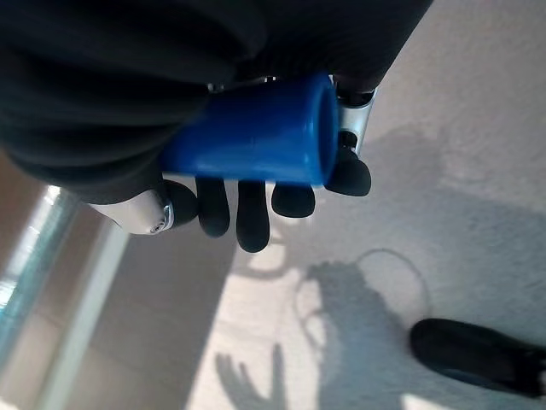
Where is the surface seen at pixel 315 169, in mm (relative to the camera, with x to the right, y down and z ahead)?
(16, -14, 78)

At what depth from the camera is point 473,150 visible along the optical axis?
44.9 cm

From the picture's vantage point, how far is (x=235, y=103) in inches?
3.17

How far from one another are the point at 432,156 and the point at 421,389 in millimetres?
367

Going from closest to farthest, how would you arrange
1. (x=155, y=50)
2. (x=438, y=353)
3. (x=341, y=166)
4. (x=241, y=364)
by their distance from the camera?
(x=155, y=50)
(x=341, y=166)
(x=438, y=353)
(x=241, y=364)

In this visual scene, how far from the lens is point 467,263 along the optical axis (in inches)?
15.97

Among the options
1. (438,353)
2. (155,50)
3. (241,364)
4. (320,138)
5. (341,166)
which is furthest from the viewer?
(241,364)

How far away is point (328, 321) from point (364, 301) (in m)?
0.067

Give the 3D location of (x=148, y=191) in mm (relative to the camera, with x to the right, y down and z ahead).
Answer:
(-35, -8, 85)

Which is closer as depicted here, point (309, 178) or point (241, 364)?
point (309, 178)

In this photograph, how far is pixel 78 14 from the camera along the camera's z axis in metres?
0.039

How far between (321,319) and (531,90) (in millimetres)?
519

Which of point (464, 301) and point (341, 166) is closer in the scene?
point (341, 166)

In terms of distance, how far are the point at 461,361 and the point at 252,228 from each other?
40.7 centimetres

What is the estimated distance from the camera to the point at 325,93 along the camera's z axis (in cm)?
8.1

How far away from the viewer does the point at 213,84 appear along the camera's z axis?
0.220 ft

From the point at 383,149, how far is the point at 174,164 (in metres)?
0.492

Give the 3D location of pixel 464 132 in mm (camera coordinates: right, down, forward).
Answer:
(351, -145, 461)

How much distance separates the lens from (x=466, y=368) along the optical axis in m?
0.352

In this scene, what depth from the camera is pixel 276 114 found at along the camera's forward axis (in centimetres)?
7.6

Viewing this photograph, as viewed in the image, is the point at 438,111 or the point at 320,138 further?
the point at 438,111

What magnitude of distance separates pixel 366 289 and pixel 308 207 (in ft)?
1.215

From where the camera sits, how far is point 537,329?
351mm
